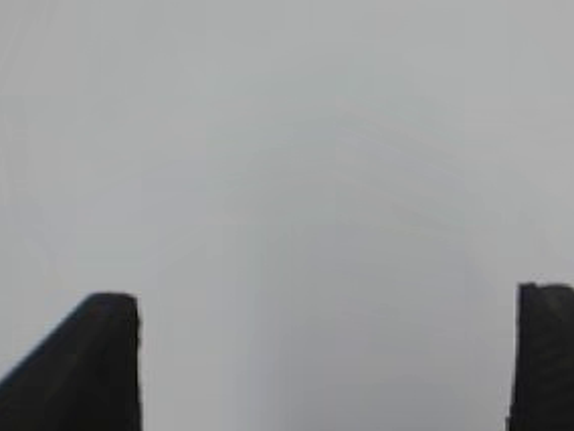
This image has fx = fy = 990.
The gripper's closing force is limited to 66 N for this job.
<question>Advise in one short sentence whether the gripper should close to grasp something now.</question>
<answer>Don't close the gripper yet, as no distinct object is visible between the fingers.</answer>
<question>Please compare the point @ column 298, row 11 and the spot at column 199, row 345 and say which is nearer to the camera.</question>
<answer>The spot at column 199, row 345.</answer>
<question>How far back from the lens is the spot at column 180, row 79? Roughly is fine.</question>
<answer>0.45 meters.</answer>
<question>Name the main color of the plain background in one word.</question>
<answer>Gray</answer>
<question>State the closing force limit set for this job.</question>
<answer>The closing force limit is 66 N.</answer>
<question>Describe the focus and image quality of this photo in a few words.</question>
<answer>Blurry, low detail, with compression artifacts.</answer>
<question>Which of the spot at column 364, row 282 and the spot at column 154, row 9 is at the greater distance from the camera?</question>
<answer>The spot at column 154, row 9.</answer>
